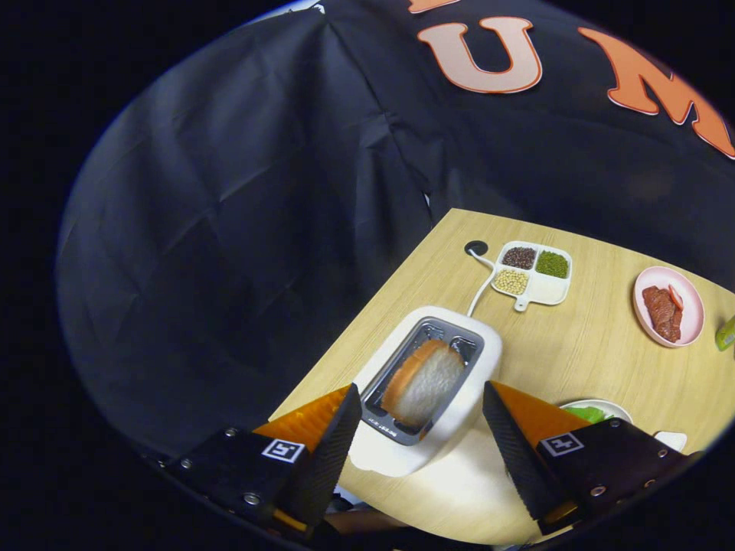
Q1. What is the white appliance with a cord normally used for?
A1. Toasting bread

Q2. How far back is the point at (444, 118) relative to the white plate seen at (615, 406), as seen by the camera? I need it in inches. Format: JSON
A2. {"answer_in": 19.1}

Q3. Which of the two, the point at (217, 190) or the point at (351, 126), is further from the camera? Format: JSON
A3. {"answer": "point at (351, 126)"}

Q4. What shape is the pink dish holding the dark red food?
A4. The pink dish is oval.

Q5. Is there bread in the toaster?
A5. Yes, there is bread sitting in the toaster.

Q6. Who is nearer to the camera, the dark round port seen at (475, 248) or the white divided dish seen at (536, 274)? Format: JSON
A6. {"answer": "white divided dish"}

Q7. How far is the toaster seen at (424, 383) from where the picture was taken? I need it in inches. Format: JSON
A7. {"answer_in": 7.1}

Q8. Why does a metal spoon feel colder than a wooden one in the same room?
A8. Metal conducts heat away from your hand faster than wood does.

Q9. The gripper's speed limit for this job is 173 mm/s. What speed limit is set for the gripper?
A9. 173 mm/s

